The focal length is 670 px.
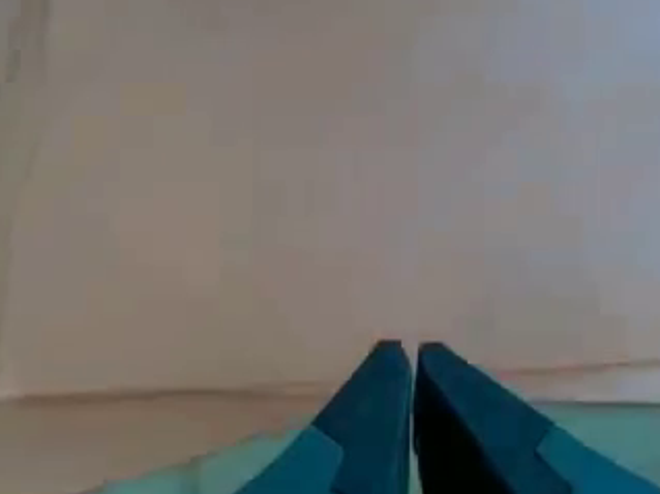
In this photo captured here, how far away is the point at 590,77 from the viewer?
0.490 feet

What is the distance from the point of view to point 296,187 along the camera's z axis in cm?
15.7

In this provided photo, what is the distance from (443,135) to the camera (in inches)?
6.02

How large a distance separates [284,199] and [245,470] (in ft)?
0.20

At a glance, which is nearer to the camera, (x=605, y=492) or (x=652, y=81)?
(x=605, y=492)

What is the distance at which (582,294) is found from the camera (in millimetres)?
135

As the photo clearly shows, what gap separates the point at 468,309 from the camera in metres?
0.14

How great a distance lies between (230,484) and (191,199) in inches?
2.60

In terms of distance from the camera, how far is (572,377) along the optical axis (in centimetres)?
13.0

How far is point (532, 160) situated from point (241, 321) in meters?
0.07

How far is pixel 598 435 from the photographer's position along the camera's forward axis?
0.412ft

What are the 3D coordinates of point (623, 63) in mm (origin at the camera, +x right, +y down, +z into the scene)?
(66, -41, 149)

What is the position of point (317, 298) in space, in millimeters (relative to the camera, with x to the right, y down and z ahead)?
(-3, 11, 147)

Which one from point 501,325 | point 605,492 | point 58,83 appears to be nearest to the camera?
point 605,492

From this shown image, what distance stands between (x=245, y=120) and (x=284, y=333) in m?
0.05

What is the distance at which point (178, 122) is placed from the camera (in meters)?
0.17

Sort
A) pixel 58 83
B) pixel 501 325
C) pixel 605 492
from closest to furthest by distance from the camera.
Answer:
pixel 605 492 → pixel 501 325 → pixel 58 83

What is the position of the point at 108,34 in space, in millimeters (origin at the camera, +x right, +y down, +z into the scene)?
(-60, -58, 184)

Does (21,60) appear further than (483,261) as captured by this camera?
Yes

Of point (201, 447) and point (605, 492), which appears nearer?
point (605, 492)

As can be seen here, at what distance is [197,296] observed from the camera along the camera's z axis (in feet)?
0.50

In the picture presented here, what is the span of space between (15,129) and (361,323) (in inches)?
4.26
